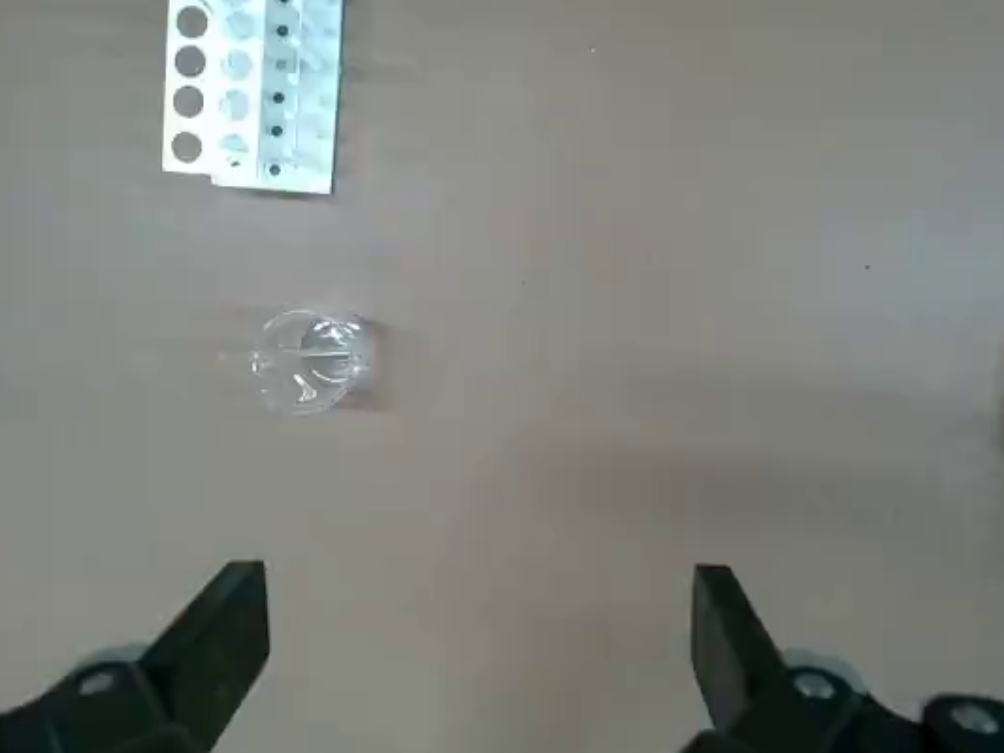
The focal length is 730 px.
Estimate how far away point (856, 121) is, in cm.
62.4
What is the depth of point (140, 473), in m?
0.642
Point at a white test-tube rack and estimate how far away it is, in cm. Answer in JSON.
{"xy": [253, 32], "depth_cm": 52.1}
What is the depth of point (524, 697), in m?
0.660
